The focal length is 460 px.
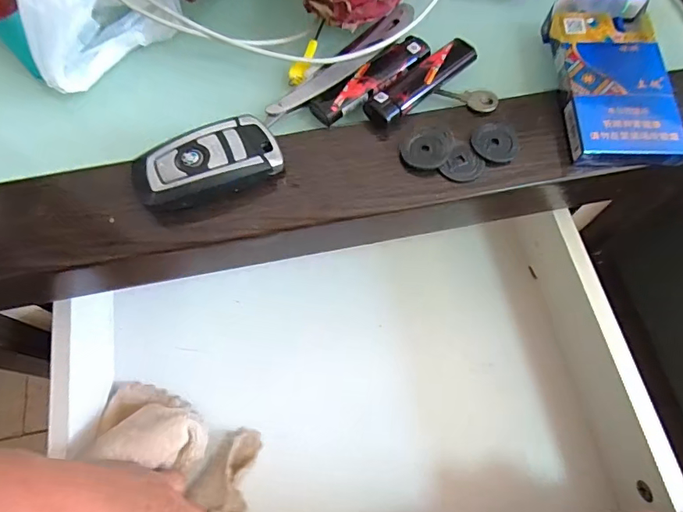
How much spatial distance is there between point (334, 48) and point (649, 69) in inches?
7.13

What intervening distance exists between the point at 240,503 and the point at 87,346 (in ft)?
0.52

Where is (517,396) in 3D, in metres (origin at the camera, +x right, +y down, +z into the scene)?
(0.135, 0.108, 0.350)

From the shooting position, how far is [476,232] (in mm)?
401

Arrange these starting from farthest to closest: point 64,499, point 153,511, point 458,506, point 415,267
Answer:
point 415,267 → point 458,506 → point 153,511 → point 64,499

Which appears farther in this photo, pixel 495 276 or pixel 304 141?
pixel 495 276

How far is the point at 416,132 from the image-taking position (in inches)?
9.99

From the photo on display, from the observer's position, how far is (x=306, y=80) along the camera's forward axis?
272 mm

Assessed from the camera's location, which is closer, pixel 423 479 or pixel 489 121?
pixel 489 121

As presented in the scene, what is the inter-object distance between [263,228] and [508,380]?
9.24 inches

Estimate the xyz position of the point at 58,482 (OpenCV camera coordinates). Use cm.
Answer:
(-12.4, 9.9, 20.0)

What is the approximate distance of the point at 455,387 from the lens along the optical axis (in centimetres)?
35.8

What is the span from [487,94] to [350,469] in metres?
0.28

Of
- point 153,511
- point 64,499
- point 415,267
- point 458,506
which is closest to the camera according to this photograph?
point 64,499

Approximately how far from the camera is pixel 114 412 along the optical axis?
343 mm

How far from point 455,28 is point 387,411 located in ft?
0.91

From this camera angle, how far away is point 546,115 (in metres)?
0.26

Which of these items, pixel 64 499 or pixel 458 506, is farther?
pixel 458 506

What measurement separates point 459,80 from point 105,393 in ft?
1.10

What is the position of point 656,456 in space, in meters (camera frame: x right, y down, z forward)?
(0.196, 0.124, 0.283)

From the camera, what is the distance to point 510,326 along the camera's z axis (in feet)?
1.22

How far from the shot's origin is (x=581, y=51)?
0.26 meters

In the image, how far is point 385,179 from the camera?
245mm
